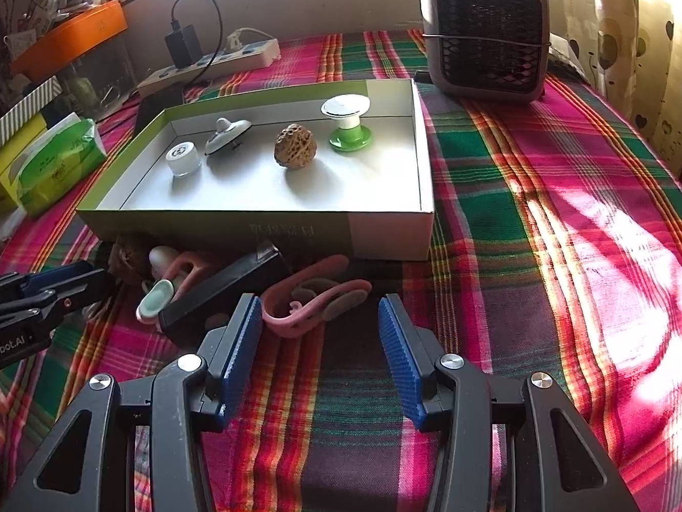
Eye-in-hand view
the depth at the pink clip at 303,316?
12.7 centimeters
What is the depth value of the white cap at 182,160?
23.4 centimeters
Planning a pinch grasp on the walnut at 295,148: how wide is it?
2.8 centimeters
Range to the walnut at 295,148?
20.5 centimeters
